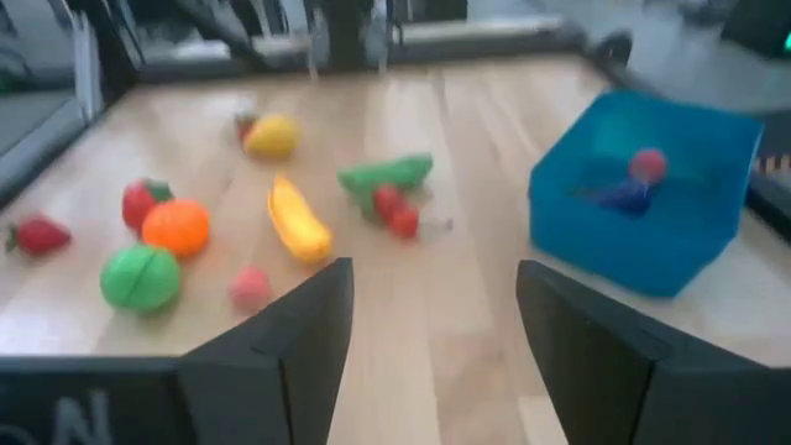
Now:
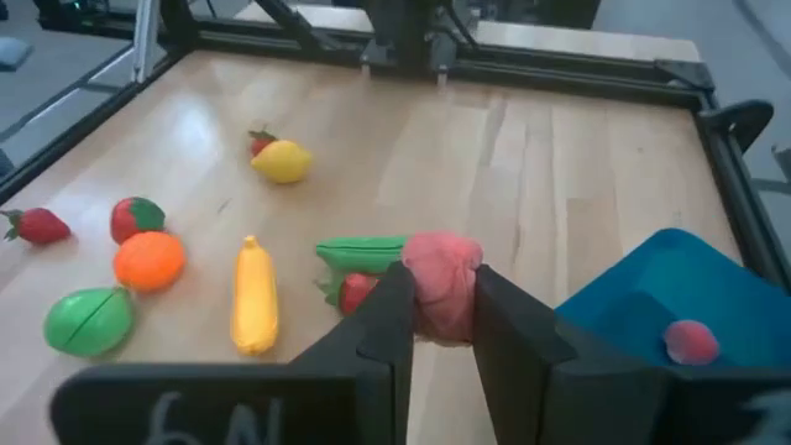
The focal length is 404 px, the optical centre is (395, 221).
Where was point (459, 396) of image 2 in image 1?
[502, 250]
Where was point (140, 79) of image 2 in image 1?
[89, 114]
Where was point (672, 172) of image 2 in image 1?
[584, 89]
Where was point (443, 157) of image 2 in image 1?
[408, 115]
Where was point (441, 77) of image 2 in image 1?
[382, 64]
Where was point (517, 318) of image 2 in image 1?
on the gripper
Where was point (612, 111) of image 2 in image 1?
[523, 65]
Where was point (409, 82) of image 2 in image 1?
[353, 76]
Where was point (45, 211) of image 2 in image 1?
[43, 218]
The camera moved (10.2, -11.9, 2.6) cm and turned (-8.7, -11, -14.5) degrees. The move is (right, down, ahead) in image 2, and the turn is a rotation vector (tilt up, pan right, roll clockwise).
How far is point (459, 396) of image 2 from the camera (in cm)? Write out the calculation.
Same point in image 1: (502, 250)
Lens distortion: small
Corrected for the turn = (502, 250) rotated by (8.7, 11, 14.5) degrees = (585, 227)
Shift in y = 227 - 396 = -169 px
Pixels from centre = 227 - 221 = 6 px
Depth = (focal length * move down - pixels from centre * move ahead) / shift = (404 * (-11.9) - 6 * 2.6) / (-169) = (-4807.6 - 15.6) / (-169) = -4823.2 / (-169) = 28.5 cm
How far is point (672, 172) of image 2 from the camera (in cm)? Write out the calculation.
Same point in image 1: (584, 89)
Lens distortion: small
Corrected for the turn = (584, 89) rotated by (8.7, 11, 14.5) degrees = (747, 69)
Shift in y = 69 - 172 = -103 px
Pixels from centre = 69 - 221 = -152 px
Depth = (focal length * move down - pixels from centre * move ahead) / shift = (404 * (-11.9) - (-152) * 2.6) / (-103) = (-4807.6 - (-395.2)) / (-103) = -4412.4 / (-103) = 42.8 cm
